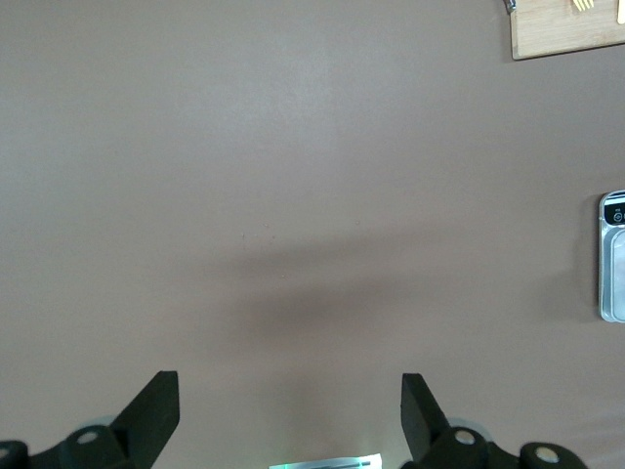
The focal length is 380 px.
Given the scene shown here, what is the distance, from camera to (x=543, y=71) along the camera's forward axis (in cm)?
51.7

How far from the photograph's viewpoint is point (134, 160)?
0.54 m

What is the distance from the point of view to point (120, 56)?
50.9 cm

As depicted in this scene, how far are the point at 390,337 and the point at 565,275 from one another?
0.941 ft

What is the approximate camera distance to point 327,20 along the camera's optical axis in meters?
0.50

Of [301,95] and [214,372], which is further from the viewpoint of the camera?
[214,372]

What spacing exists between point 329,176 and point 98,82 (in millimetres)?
344

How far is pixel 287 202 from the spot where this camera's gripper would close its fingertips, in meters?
0.41

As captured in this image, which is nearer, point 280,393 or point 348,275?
point 348,275

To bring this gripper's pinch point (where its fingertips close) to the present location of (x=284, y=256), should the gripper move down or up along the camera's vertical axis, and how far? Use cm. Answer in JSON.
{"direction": "up", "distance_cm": 3.6}

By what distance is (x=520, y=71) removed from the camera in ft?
1.70

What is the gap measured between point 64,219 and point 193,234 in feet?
0.63

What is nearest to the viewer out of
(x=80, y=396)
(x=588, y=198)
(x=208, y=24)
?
(x=208, y=24)

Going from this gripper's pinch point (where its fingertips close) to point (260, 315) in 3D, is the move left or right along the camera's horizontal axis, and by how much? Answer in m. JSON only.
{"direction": "left", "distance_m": 0.076}

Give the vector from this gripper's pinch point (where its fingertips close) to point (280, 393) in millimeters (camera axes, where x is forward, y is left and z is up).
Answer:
(453, 47, -190)

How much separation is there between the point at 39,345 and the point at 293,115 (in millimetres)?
537

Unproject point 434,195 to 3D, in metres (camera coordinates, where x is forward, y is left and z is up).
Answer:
(0.552, -0.173, 0.063)

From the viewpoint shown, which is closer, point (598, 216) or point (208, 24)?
point (208, 24)

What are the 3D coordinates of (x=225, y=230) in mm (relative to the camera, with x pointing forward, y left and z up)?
(561, 134, 13)

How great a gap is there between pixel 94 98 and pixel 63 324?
0.35m

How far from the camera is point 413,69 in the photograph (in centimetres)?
51.6

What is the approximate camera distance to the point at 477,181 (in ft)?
1.80

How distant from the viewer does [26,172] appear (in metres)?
0.54

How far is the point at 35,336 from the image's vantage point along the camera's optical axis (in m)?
0.59

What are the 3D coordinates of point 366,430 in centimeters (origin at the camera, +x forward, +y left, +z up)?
(63.2, -8.6, -32.2)

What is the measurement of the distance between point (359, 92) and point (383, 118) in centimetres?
4.9

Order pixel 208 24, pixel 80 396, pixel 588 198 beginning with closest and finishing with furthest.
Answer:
pixel 208 24 → pixel 588 198 → pixel 80 396
